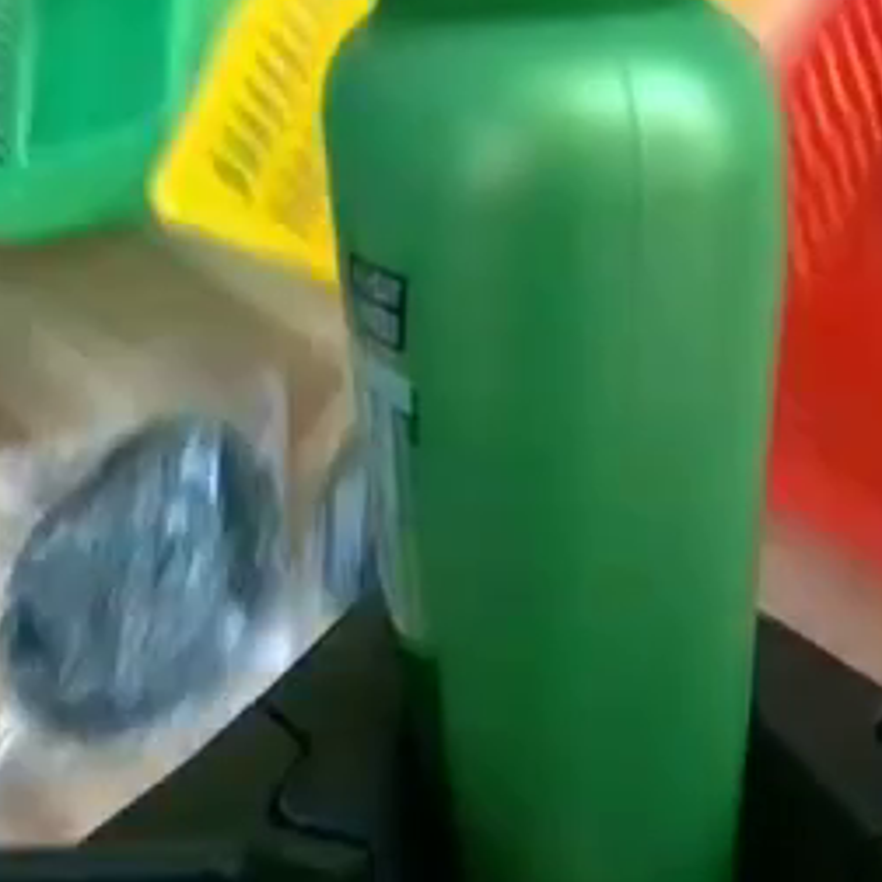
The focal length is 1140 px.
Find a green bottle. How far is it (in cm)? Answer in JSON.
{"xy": [551, 124], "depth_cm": 5.5}
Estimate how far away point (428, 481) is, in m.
0.064
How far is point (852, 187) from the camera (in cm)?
26.3
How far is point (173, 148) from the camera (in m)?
0.278
